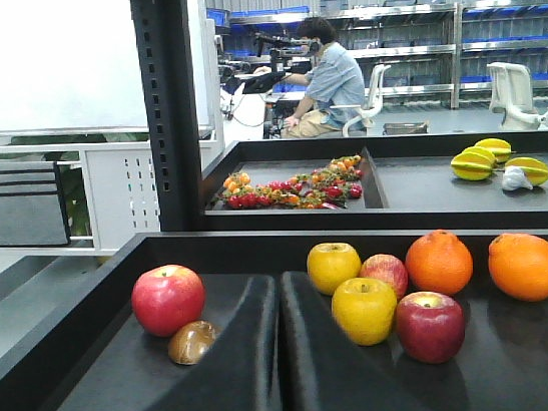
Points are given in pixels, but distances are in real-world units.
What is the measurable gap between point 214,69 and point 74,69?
560 millimetres

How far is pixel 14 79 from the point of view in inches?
71.69

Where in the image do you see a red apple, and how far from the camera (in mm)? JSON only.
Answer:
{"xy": [431, 327], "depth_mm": 568}

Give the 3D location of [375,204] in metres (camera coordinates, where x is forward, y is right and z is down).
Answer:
(1.073, 0.220, 0.000)

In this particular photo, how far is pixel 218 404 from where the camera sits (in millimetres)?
68

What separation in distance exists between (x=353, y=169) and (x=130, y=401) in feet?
3.116

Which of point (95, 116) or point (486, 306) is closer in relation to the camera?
point (486, 306)

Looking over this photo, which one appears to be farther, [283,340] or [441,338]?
[441,338]

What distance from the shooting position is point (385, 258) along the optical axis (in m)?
0.726

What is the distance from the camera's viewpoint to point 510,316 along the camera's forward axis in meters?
0.681

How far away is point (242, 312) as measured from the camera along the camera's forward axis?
9.7cm

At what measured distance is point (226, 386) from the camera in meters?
0.073

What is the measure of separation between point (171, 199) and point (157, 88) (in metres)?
0.189

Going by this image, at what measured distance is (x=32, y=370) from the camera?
547 mm

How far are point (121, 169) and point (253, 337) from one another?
1968 mm

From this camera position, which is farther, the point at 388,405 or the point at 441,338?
the point at 441,338

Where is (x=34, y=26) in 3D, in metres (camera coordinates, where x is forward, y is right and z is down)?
(1.716, -0.832, -0.623)

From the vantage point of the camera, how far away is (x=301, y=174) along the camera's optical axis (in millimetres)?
1352
